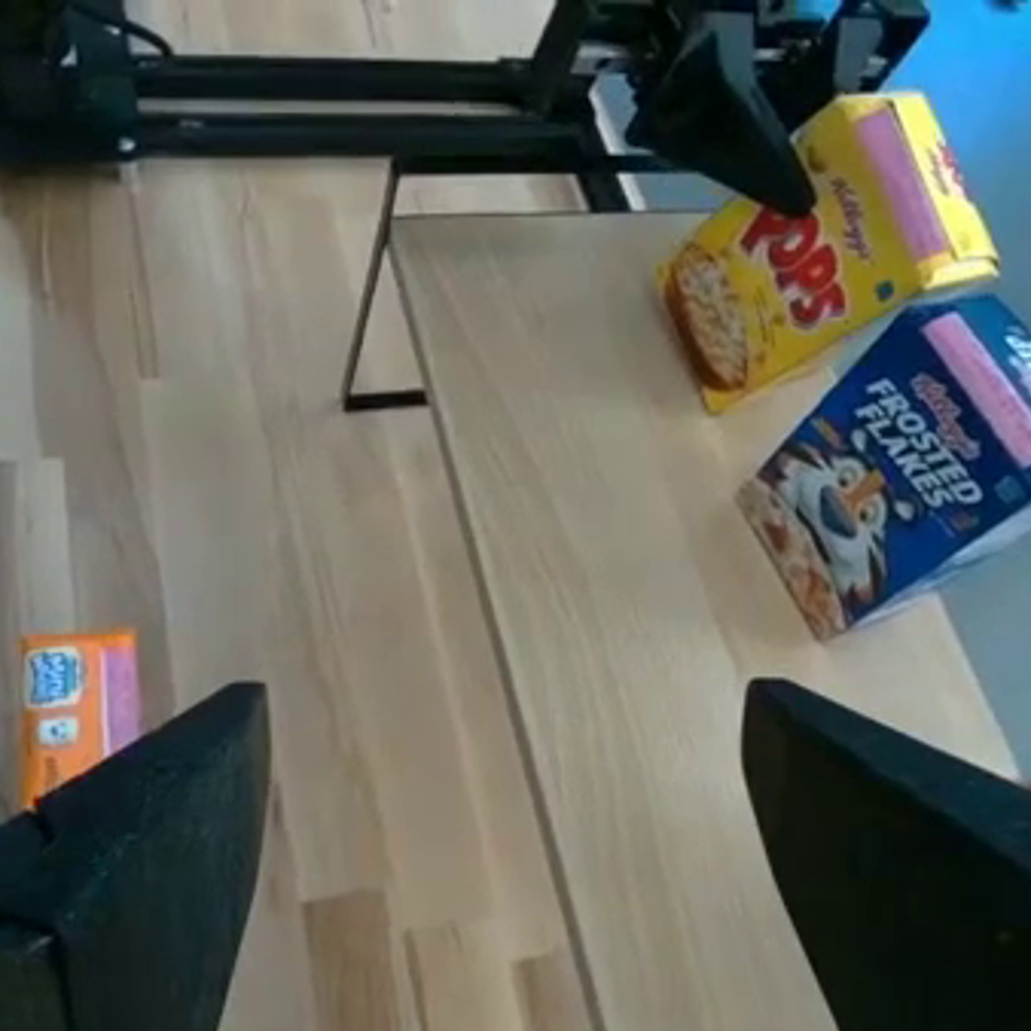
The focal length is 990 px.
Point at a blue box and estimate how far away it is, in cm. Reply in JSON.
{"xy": [950, 443], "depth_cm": 31.2}
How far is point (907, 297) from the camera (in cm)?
33.5
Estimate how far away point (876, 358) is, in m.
0.331
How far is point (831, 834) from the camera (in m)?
0.086
